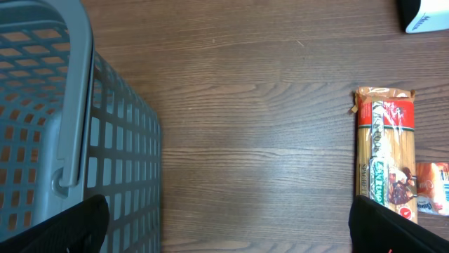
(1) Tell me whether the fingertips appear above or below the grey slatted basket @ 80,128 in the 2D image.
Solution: below
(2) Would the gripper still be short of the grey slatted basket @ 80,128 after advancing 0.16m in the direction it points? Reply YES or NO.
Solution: NO
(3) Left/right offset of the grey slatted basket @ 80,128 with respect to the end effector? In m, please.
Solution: left by 0.100
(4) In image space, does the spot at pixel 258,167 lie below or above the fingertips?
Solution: above
